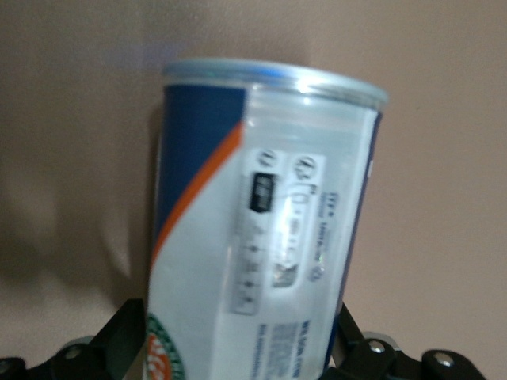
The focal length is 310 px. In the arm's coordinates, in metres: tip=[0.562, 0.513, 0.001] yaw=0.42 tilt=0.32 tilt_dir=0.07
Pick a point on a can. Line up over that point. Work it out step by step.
Can: pixel (266, 142)
Where the gripper would land: (234, 301)
Gap right in the picture ≈ -0.005 m (as if seen from straight overhead; perspective puts the point's pixel right of the landing spot)
Gap up in the picture ≈ 0.090 m
Picture right, in the arm's axes = (cos(yaw), sin(yaw)) = (cos(0.42), sin(0.42)) = (0.913, 0.408)
Picture up, in the arm's axes = (-sin(yaw), cos(yaw)) = (-0.408, 0.913)
Move = gap right × picture right + gap up × picture up = -0.005 × (0.913, 0.408) + 0.090 × (-0.408, 0.913) = (-0.041, 0.080) m
New position = tip + move = (0.562, 0.513) + (-0.041, 0.080) = (0.521, 0.593) m
Length of the move = √((-0.041)² + 0.080²) = 0.090 m
Lined up already (within 0.02 m)? 0.090 ≥ 0.02, so no
